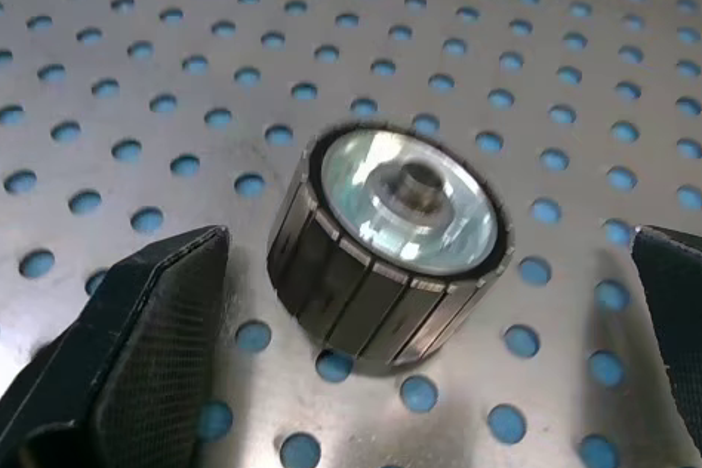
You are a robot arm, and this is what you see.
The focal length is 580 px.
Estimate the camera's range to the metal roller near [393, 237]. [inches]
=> Roughly 3.4 in from the viewpoint.
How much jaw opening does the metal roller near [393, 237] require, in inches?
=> I'd estimate 1.4 in.
